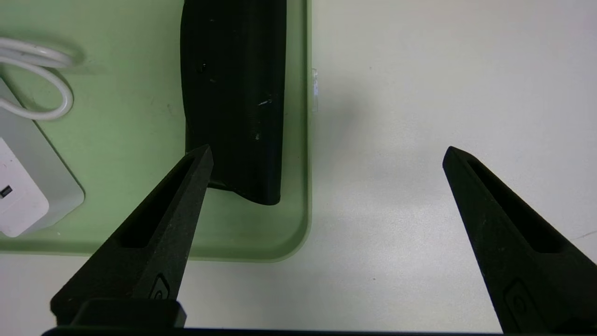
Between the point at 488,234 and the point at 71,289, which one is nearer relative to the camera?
the point at 71,289

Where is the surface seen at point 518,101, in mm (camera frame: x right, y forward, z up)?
(151, 208, 47)

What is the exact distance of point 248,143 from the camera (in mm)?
187

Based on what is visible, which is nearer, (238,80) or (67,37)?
(238,80)

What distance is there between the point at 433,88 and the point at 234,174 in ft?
0.491

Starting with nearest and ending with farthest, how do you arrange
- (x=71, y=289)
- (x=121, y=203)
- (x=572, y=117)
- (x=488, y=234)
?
(x=71, y=289) < (x=488, y=234) < (x=572, y=117) < (x=121, y=203)

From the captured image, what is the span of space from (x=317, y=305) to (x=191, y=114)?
0.564ft

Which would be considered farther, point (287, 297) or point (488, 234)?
point (287, 297)

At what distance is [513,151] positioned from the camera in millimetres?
212

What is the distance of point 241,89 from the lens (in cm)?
18.2

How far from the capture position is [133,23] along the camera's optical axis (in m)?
0.221

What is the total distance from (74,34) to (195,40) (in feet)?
0.377

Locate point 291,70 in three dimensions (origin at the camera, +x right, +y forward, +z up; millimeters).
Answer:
(-7, 216, 71)

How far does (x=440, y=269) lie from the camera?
8.94 inches

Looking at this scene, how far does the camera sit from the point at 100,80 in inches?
8.99

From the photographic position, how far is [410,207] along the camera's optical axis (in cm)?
22.3

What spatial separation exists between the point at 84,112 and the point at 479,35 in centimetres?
29.5

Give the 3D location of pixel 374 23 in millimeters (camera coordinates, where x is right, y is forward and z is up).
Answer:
(51, 209, 102)

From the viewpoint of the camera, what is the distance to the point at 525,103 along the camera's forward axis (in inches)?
8.18

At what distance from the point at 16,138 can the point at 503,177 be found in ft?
1.140

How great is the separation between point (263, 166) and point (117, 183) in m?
0.132

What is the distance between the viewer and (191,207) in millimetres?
98

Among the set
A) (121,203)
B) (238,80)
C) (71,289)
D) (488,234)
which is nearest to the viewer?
(71,289)
